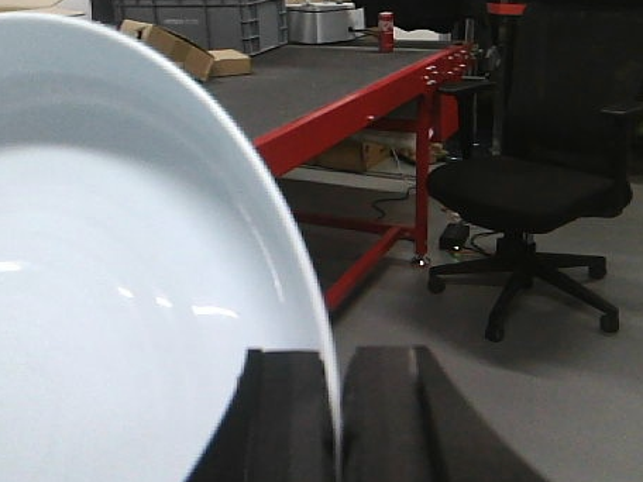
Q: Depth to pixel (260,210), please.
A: I'd estimate 0.155 m.
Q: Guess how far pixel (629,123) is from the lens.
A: It's 1.943 m away.
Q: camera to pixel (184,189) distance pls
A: 0.169 m.
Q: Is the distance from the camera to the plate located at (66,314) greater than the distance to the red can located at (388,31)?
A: no
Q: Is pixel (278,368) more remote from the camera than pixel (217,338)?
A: no
